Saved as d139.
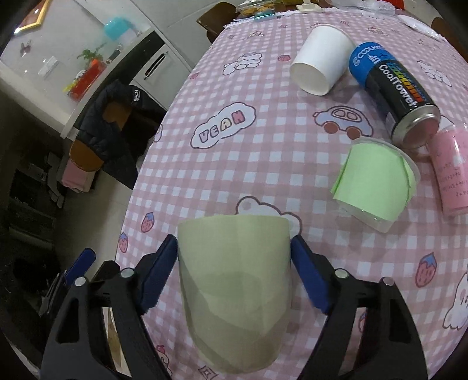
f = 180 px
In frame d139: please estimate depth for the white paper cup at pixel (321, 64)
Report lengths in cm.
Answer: 14.0 cm
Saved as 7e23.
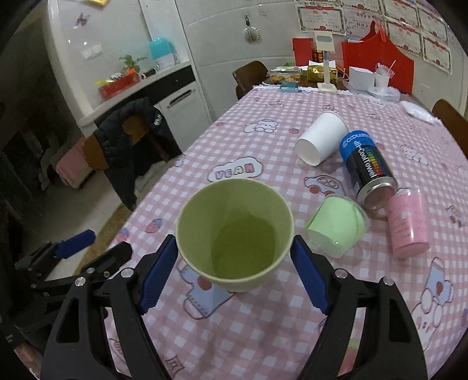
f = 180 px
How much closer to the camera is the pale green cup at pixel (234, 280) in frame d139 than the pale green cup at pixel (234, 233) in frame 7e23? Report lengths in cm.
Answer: 9.0 cm
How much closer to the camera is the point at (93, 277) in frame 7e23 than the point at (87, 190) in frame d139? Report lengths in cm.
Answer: 184.4 cm
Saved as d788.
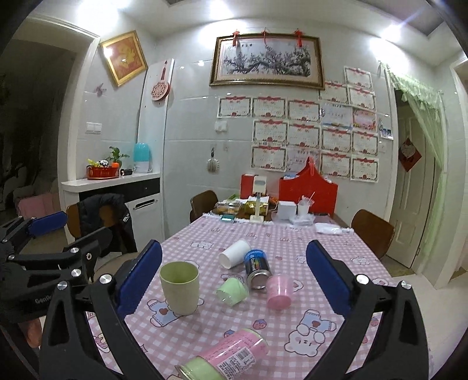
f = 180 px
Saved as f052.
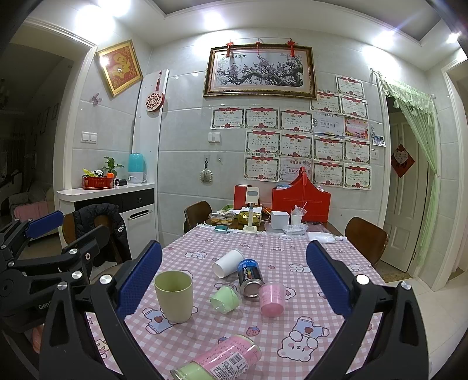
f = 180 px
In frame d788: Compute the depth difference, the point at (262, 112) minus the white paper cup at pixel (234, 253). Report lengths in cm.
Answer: 82.8 cm
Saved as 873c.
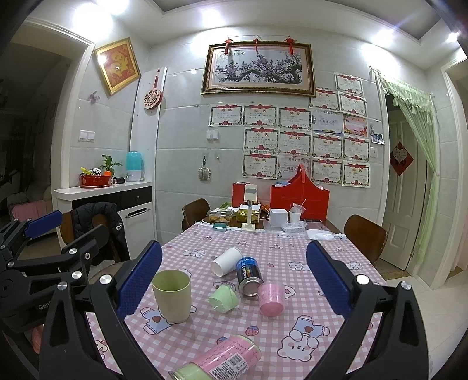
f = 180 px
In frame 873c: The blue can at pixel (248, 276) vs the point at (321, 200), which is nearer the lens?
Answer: The blue can at pixel (248, 276)
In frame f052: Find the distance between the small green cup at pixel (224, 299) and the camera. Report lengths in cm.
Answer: 34.6 cm
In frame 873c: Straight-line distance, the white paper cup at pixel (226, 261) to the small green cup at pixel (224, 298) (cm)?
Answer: 16.8 cm
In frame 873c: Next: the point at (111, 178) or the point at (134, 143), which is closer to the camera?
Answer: The point at (111, 178)
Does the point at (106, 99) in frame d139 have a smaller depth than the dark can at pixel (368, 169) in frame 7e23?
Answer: No
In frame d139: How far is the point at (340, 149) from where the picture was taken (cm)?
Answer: 15.2 cm
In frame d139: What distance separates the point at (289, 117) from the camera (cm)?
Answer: 19.1 cm
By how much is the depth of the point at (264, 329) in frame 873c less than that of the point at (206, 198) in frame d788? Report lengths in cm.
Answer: 90.6 cm
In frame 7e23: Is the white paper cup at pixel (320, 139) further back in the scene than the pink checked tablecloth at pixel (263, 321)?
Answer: Yes
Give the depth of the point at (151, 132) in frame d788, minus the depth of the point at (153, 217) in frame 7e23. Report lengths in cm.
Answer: 130.5 cm
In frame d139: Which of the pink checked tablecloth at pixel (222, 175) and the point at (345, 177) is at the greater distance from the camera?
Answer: The pink checked tablecloth at pixel (222, 175)
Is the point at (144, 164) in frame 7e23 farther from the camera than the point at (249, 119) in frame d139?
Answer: Yes
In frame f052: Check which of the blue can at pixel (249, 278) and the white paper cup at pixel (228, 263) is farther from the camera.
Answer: The white paper cup
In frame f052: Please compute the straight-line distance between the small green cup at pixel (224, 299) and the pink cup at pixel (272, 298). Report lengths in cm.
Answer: 10.6 cm
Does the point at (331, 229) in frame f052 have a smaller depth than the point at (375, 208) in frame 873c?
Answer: Yes
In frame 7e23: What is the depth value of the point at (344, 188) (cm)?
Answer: 23.8 cm
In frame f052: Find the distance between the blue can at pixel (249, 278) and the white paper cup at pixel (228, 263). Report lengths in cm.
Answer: 11.1 cm
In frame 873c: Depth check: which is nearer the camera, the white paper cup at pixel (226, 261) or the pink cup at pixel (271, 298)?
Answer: The pink cup
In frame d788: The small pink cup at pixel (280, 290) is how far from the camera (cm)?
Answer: 33.9 cm
